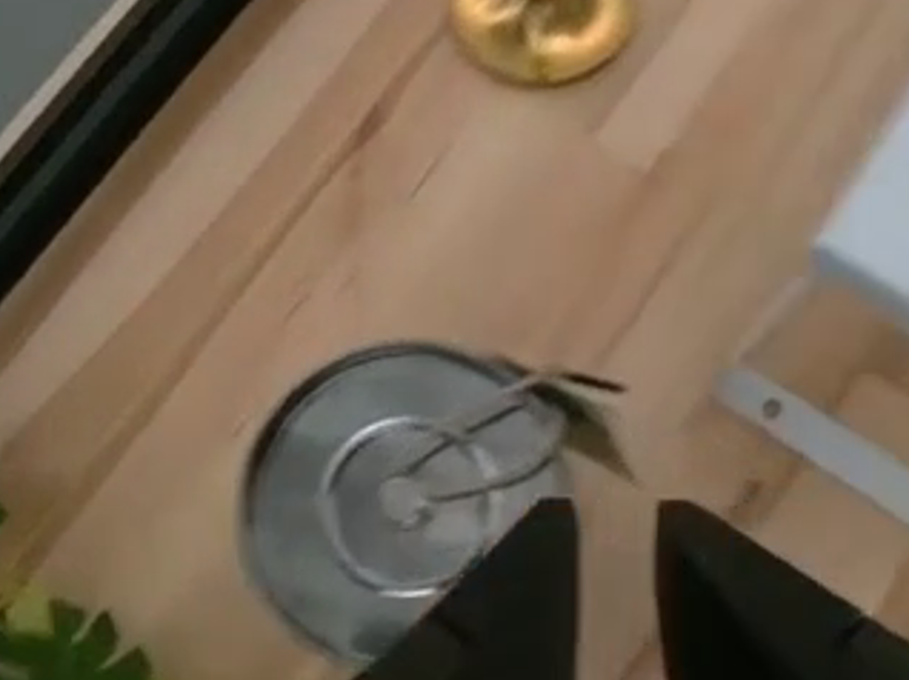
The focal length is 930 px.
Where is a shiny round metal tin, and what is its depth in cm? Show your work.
Position in the image: (361, 550)
Edge pixels: (262, 588), (509, 372)
Size in pixels = sqrt((509 - 262)^2 + (588 - 372)^2) = 328 px
Actual size ≈ 7.5 cm
Depth = focal length * actual size / size in pixels = 930 * 7.5 / 328 = 21.3 cm
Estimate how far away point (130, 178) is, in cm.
31.8
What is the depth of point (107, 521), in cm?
29.4
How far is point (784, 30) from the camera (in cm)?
32.9
